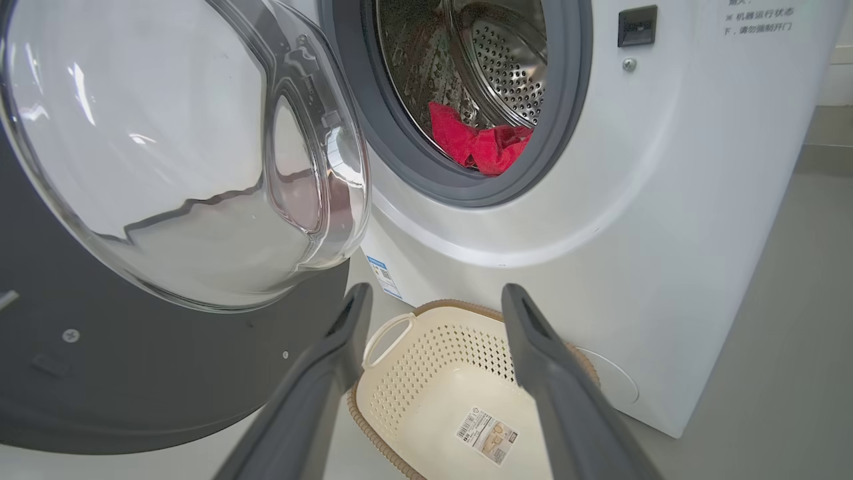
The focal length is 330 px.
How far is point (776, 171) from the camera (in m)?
0.17
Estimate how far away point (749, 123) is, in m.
0.17
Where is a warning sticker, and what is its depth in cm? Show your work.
Position in the image: (484, 432)
Endpoints: (464, 419), (510, 450)
Size in pixels = √((510 - 464)² + (450 - 419)²) = 55 px
True size ≈ 7.4 cm
Depth = focal length · true size / size in pixels = 330 · 7.4 / 55 = 44.4 cm
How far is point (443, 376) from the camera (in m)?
0.56
